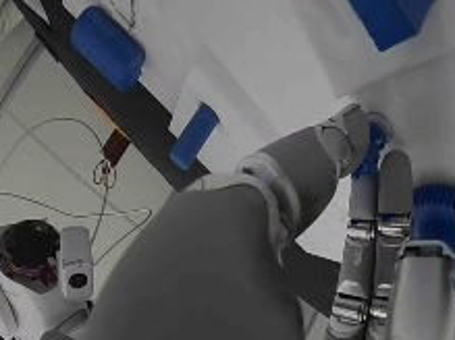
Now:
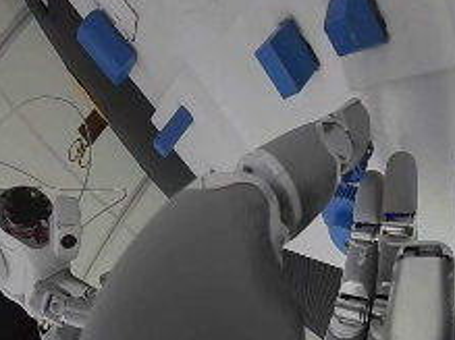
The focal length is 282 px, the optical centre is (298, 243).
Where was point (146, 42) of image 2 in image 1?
[151, 28]
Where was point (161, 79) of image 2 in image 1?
[175, 75]
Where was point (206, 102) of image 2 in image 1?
[234, 93]
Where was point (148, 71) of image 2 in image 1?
[160, 69]
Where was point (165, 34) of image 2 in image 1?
[173, 11]
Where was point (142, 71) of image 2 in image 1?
[153, 71]
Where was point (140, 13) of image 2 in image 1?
out of view
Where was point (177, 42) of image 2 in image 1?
[190, 17]
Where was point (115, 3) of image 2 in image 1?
out of view
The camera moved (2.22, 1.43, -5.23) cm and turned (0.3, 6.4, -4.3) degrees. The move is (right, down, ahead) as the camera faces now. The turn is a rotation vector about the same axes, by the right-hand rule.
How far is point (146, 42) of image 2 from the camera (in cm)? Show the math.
Match in image 1: (151, 28)
Lens distortion: too large to triangulate
Depth by eye ≈ 20.2 cm
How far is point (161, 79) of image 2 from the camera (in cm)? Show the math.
Match in image 1: (175, 75)
Lens distortion: too large to triangulate
Depth by eye ≈ 23.7 cm
